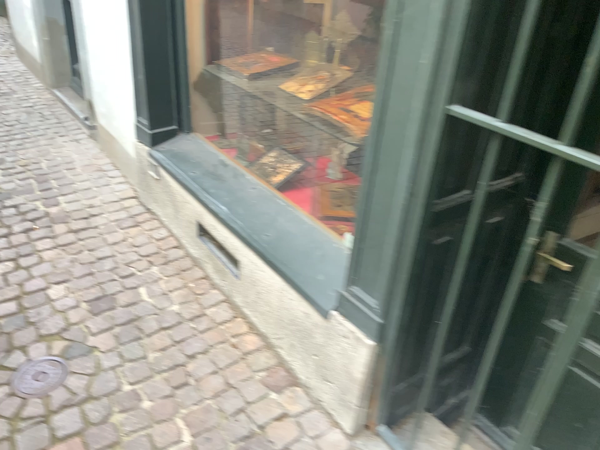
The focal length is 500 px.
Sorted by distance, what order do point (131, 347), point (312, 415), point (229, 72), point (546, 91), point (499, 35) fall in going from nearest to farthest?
point (499, 35), point (546, 91), point (312, 415), point (131, 347), point (229, 72)

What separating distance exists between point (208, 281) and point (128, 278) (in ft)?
1.18

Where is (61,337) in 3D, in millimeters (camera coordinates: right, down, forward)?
(-901, 432, 1920)

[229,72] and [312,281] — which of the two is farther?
[229,72]

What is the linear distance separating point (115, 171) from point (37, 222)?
668mm

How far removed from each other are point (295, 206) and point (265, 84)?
564 mm

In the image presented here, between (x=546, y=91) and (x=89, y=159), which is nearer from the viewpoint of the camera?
(x=546, y=91)

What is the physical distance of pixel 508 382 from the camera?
6.13ft

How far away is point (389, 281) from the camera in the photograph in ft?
4.44

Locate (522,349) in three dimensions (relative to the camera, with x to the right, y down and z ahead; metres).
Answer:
(0.82, 0.45, 1.79)

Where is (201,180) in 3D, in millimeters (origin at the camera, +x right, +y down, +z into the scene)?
(-419, -201, 2238)

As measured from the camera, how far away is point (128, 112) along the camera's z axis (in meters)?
2.66

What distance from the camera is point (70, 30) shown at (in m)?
3.88

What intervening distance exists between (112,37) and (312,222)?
63.6 inches

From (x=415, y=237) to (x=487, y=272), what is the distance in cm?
63

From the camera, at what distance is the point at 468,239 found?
137 cm

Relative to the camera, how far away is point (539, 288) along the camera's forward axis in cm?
168

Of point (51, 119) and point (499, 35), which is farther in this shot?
point (51, 119)

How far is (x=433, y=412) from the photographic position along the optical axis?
6.69 feet

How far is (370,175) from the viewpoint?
4.23 feet

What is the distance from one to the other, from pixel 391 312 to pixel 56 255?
5.58 feet

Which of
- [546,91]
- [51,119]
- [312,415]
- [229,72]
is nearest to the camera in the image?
[546,91]

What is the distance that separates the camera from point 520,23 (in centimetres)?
124
